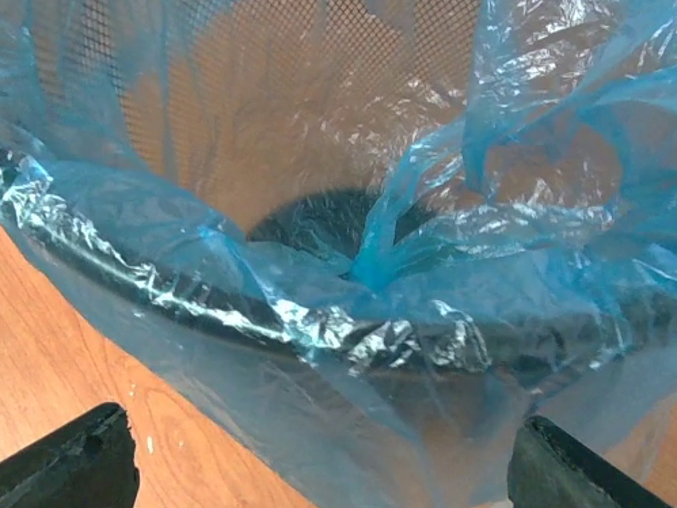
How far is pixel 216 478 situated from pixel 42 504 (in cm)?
27.6

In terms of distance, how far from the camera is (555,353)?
3.49 inches

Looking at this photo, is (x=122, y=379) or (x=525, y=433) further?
(x=122, y=379)

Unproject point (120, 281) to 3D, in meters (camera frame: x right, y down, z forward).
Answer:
(-0.039, 0.005, 0.093)

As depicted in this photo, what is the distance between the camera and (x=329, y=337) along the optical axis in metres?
0.088

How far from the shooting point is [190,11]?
232mm

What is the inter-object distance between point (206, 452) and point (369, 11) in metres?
0.269

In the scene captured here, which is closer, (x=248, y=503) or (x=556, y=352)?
(x=556, y=352)

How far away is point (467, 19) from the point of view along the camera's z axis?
0.267 m

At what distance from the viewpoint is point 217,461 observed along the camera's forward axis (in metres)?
0.321

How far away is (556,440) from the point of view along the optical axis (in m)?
0.080

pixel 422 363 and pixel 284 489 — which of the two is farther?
pixel 284 489

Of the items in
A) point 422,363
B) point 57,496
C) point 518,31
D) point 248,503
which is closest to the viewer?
point 57,496

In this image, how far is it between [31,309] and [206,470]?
172 millimetres

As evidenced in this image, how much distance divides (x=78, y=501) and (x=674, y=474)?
36.0 centimetres

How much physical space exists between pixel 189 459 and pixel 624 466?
10.40 inches

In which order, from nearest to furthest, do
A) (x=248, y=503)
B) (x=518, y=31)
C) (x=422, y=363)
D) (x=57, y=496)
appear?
(x=57, y=496) < (x=422, y=363) < (x=518, y=31) < (x=248, y=503)

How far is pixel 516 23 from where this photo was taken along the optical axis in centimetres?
25.9

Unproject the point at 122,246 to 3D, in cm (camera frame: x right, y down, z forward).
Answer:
(-3.9, -0.1, 9.3)

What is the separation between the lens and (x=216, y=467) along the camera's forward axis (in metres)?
0.319

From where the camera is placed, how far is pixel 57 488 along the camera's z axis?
6.7 cm

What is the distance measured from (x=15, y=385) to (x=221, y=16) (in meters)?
0.269

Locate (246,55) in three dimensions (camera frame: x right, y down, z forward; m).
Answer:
(-0.048, -0.103, 0.273)
